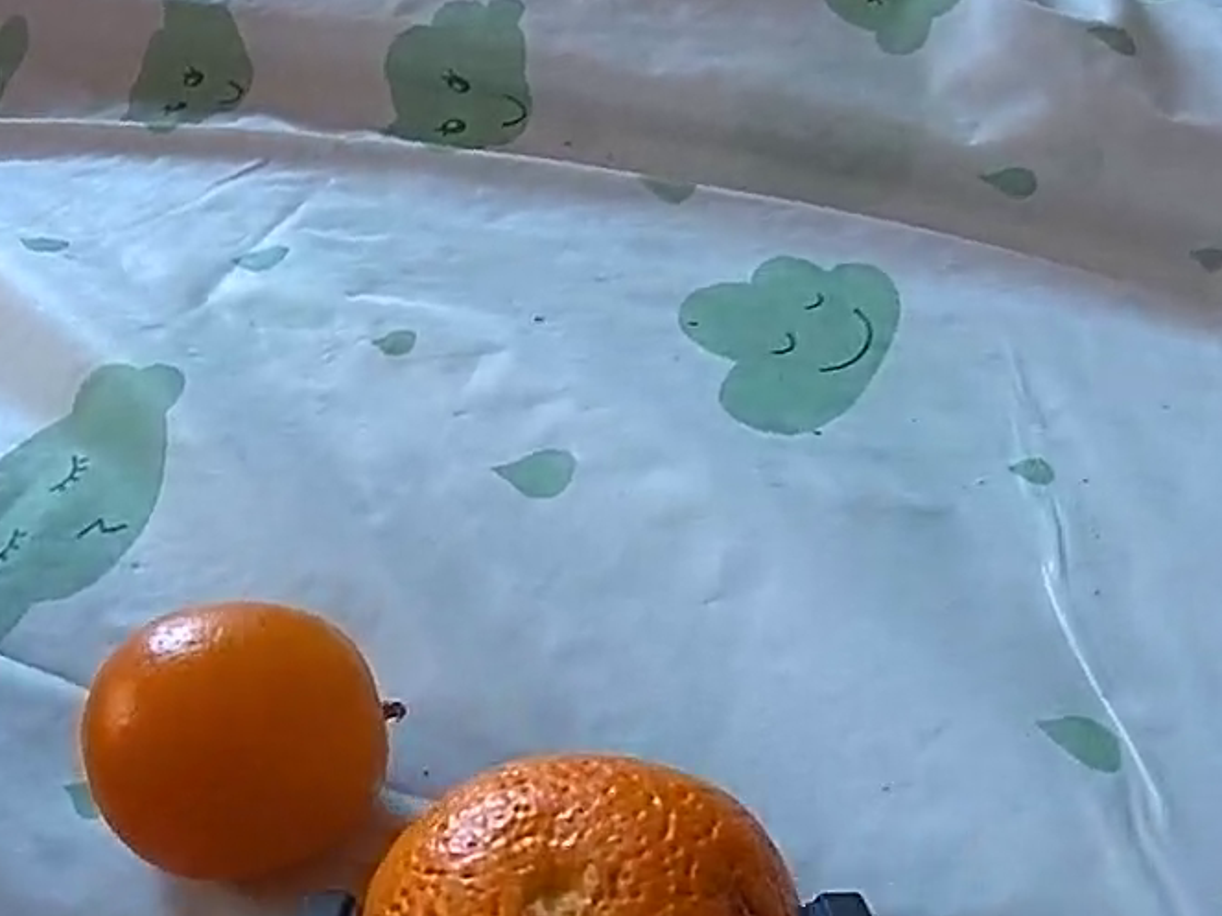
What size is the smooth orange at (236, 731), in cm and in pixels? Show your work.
Actual span ≈ 3.5 cm
Endpoints: (229, 886), (243, 601)
Apparent span = √((243 - 229)² + (886 - 601)²) = 285 px
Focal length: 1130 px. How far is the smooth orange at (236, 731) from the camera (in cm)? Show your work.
Depth = focal length × actual span / apparent span = 1130 × 3.5 / 285 = 13.9 cm
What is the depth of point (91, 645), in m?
0.170
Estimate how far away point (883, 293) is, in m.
0.234
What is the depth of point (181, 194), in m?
0.271
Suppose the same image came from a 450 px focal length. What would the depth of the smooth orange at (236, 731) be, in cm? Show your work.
Depth = focal length × actual span / apparent span = 450 × 3.5 / 285 = 5.5 cm
